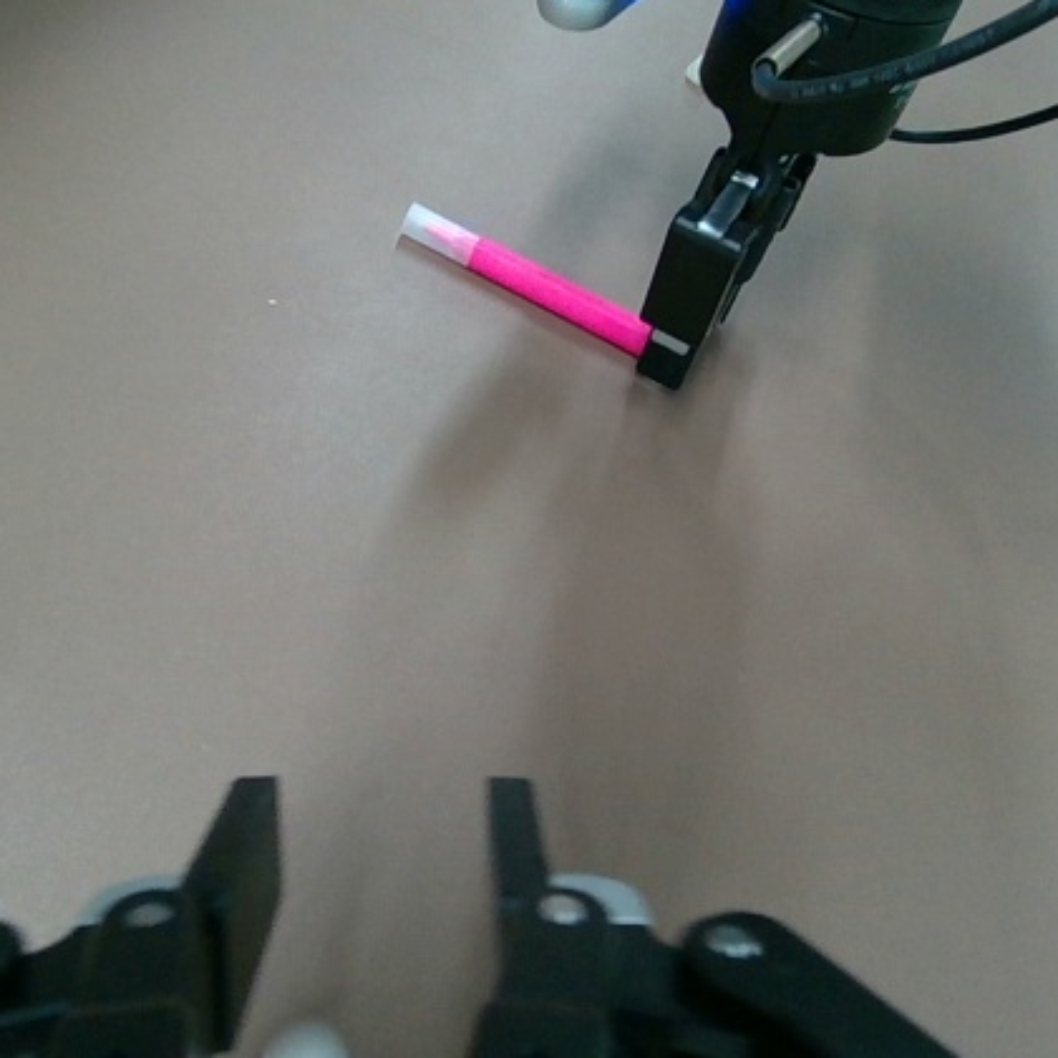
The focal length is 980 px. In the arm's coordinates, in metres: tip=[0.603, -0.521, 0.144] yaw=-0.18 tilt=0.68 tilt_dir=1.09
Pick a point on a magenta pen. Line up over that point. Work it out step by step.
Magenta pen: at (540, 295)
Where the gripper would land: (292, 936)
Gap right in the image ≈ 0.093 m
Gap up in the image ≈ 0.265 m
Image right, in the arm's axes = (cos(yaw), sin(yaw)) = (cos(-0.18), sin(-0.18)) = (0.984, -0.179)
Image up, in the arm's axes = (-sin(yaw), cos(yaw)) = (0.179, 0.984)
Move = gap right · image right + gap up · image up = 0.093 · (0.984, -0.179) + 0.265 · (0.179, 0.984) = (0.139, 0.244) m
Goal = tip + move = (0.603, -0.521) + (0.139, 0.244) = (0.742, -0.277) m
Distance to move = √(0.139² + 0.244²) = 0.281 m
Lined up to begin with (within 0.02 m)? 0.281 ≥ 0.02, so no
